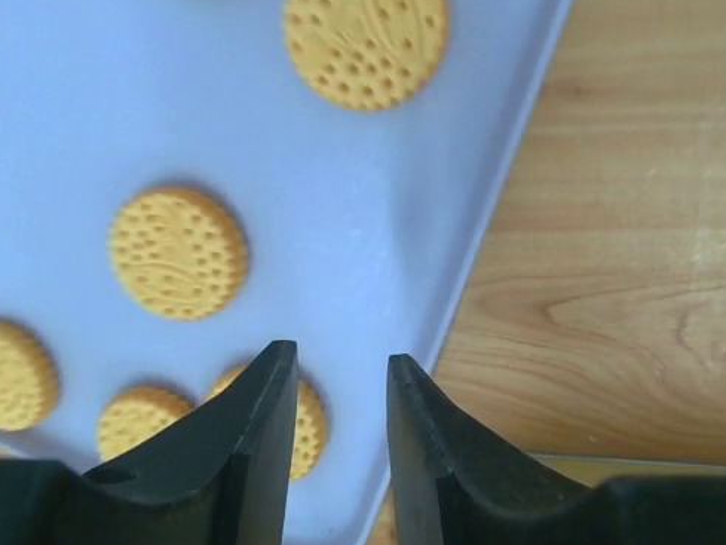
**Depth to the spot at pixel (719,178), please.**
About 18.4 centimetres

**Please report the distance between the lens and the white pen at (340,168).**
No white pen visible

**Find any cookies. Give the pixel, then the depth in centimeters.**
(177,253), 22.1 centimetres

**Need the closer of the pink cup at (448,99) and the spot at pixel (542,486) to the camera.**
No pink cup in this image

